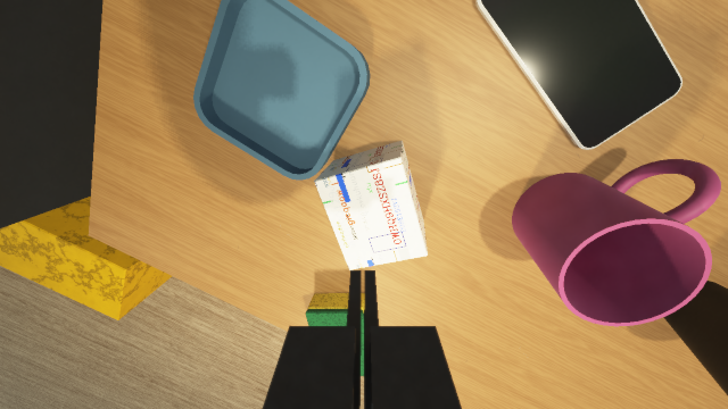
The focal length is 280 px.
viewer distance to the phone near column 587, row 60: 7.9 inches
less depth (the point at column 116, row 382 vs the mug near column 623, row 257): The mug near column 623, row 257
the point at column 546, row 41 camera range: 7.9 inches
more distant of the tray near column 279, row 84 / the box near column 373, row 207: The tray
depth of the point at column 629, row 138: 8.8 inches
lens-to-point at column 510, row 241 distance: 10.7 inches
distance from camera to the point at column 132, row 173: 11.9 inches
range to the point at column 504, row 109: 9.0 inches
